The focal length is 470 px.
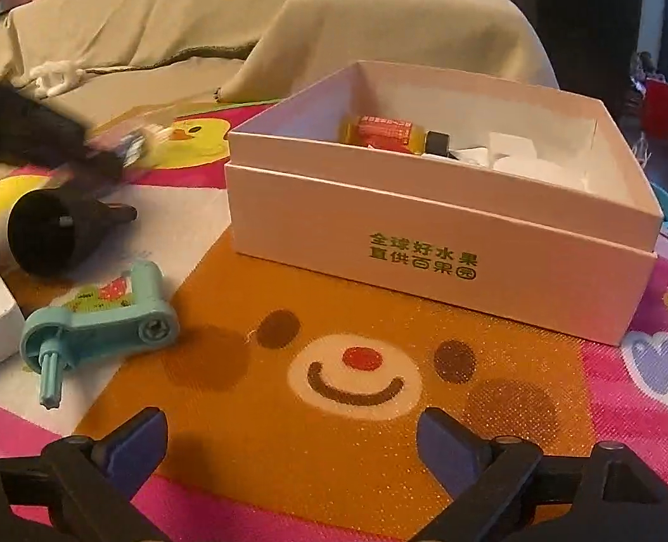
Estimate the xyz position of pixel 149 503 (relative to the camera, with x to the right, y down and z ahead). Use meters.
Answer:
(-0.060, 0.076, 0.133)

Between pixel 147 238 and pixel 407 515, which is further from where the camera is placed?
pixel 147 238

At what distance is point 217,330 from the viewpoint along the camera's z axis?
0.201 m

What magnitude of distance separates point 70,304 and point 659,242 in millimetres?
369

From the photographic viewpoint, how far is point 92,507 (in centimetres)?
5.9

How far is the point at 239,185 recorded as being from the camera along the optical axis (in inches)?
8.80

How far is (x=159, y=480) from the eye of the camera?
14.1 centimetres

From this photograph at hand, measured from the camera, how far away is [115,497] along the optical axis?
64 millimetres

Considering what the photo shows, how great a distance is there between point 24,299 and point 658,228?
0.305 meters

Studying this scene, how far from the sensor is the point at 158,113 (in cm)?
48.0

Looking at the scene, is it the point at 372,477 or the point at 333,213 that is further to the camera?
the point at 333,213

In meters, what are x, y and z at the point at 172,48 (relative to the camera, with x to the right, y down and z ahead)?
(-0.396, -0.576, 1.060)

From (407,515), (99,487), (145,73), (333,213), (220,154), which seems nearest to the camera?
(99,487)

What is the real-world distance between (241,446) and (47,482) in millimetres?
90

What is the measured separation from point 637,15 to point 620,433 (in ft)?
3.341

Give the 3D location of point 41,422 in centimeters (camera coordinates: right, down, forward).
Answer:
(-11.5, 5.9, 15.4)

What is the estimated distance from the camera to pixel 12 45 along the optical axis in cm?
110.9

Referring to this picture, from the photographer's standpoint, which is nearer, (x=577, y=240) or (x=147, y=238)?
(x=577, y=240)

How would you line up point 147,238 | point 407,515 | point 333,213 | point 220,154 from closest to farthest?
point 407,515 < point 333,213 < point 147,238 < point 220,154

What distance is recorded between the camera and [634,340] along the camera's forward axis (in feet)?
0.641

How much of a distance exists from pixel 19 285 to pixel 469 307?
9.50 inches

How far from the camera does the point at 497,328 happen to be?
0.204m

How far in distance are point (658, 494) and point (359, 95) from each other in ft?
1.146
